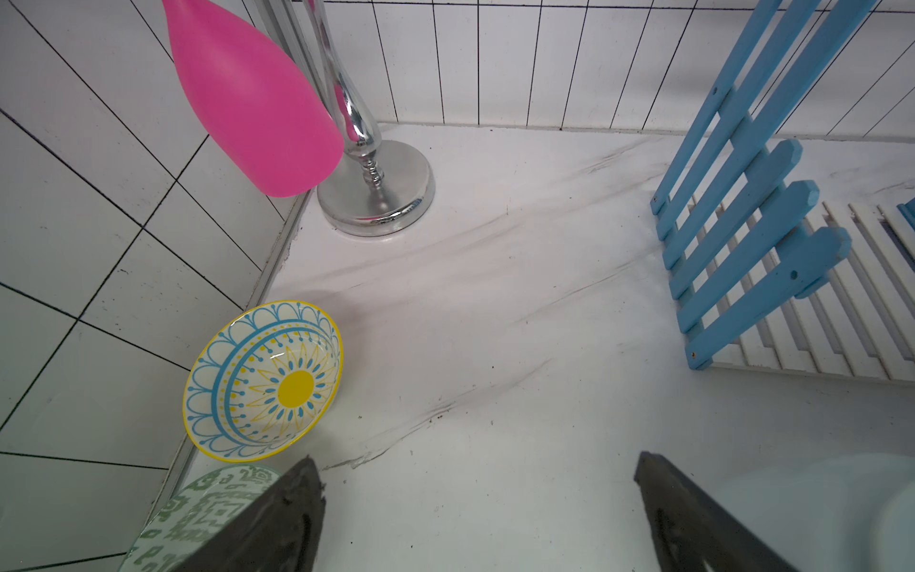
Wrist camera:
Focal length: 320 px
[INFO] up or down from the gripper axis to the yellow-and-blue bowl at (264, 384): down
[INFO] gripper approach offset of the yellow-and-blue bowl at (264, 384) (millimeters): 165
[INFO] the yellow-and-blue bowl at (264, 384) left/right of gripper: left
